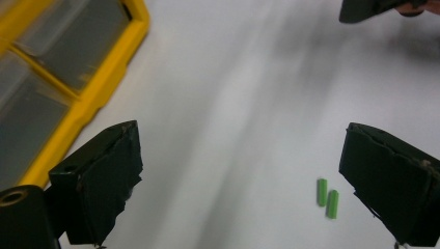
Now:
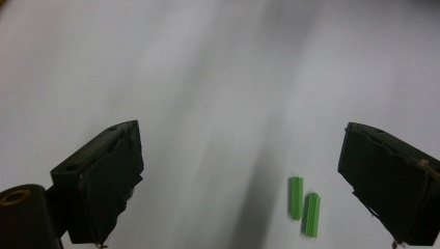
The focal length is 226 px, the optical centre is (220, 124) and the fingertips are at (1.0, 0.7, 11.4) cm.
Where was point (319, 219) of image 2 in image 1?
[337, 207]
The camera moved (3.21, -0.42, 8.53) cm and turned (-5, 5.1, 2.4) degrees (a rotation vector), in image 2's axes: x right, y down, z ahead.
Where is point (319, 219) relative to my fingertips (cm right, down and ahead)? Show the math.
Same point in image 1: (337, 207)
Lens distortion: small
Corrected for the turn = (337, 207) rotated by (5, -5.1, -2.4) degrees = (313, 178)
Parallax in y = 178 - 219 = -41 px
Pixels from centre = 178 - 124 = 54 px
Depth = (focal length × move down - pixels from centre × move ahead) / parallax = (226 × (-0.42) - 54 × 8.53) / (-41) = (-94.92 - 460.62) / (-41) = -555.54 / (-41) = 13.5 cm
Right of the camera = (x - centre x) × depth / focal length = (319 - 220) × 13.5 / 226 = 5.9 cm
Down from the camera = (y - centre y) × depth / focal length = (219 - 124) × 13.5 / 226 = 5.7 cm
From the fingertips = (right, down, depth) - fingertips = (5.9, 5.7, 13.5) - (1.0, 0.7, 11.4) = (4.9, 5.0, 2.1) cm
Is that point where the fingertips would close? no
